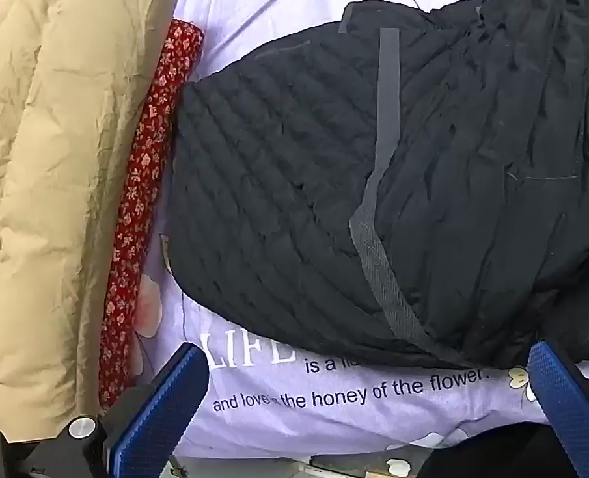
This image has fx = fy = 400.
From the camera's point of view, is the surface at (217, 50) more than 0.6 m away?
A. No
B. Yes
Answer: A
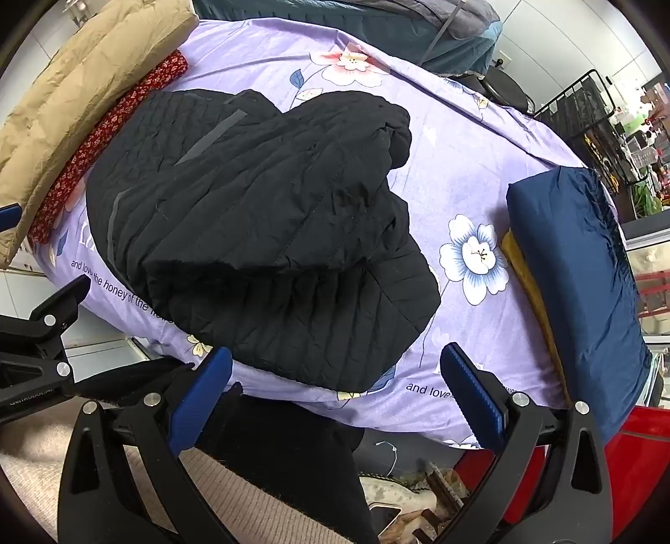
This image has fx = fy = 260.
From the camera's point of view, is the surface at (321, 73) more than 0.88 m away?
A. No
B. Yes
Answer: A
